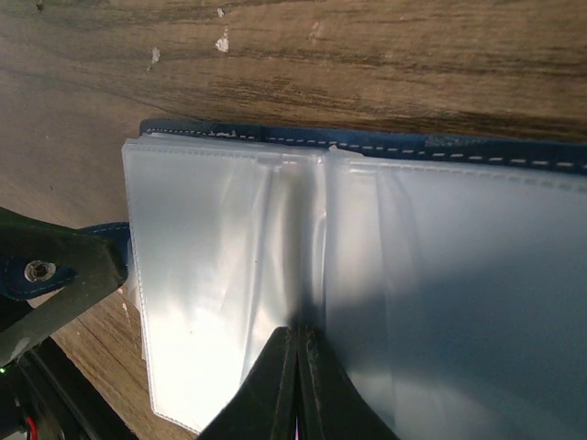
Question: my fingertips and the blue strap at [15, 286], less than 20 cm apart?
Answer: yes

